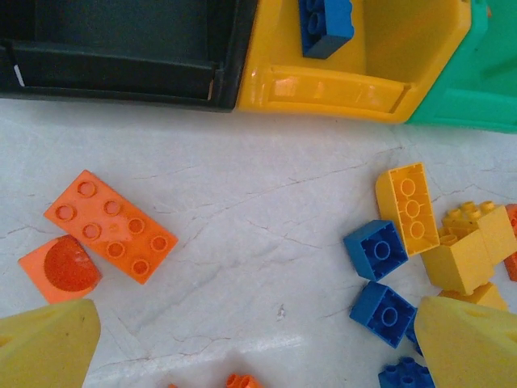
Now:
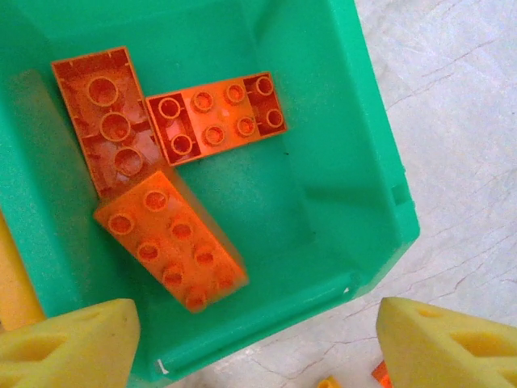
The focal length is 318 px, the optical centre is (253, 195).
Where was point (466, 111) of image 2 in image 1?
out of view
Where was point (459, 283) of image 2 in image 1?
out of view
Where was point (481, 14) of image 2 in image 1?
out of view
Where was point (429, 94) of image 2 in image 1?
out of view
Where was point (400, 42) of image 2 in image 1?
out of view
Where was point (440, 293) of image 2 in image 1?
out of view
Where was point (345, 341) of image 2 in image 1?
[478, 186]
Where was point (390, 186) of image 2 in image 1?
out of view
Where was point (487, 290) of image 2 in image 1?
out of view
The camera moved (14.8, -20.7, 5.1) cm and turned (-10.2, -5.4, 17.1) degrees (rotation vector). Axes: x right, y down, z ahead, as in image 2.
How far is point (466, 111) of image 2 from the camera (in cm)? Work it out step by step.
In image 1: out of view, so can't triangulate
Depth by eye: about 20.5 cm
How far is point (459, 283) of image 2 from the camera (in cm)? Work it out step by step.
In image 1: out of view, so can't triangulate
Depth by eye: about 21.2 cm
